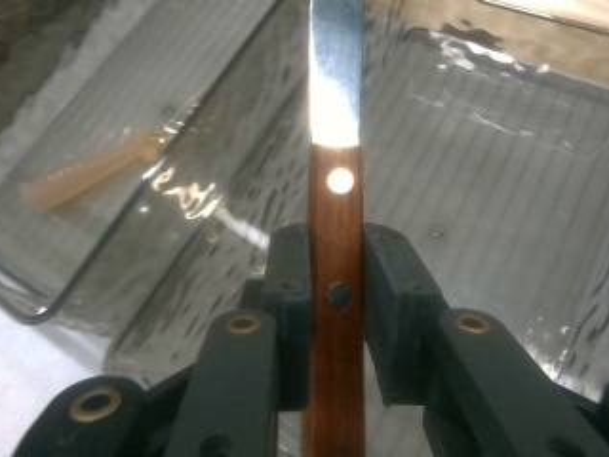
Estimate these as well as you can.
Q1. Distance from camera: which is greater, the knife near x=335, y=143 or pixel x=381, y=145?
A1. pixel x=381, y=145

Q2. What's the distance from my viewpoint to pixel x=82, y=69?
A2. 286 millimeters

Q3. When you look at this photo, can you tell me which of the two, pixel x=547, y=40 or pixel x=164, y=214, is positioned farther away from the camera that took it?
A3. pixel x=547, y=40

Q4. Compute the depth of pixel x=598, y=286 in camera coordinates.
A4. 190 millimeters

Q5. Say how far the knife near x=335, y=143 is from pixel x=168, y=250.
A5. 135 millimeters

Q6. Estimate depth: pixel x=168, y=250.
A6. 197 millimeters

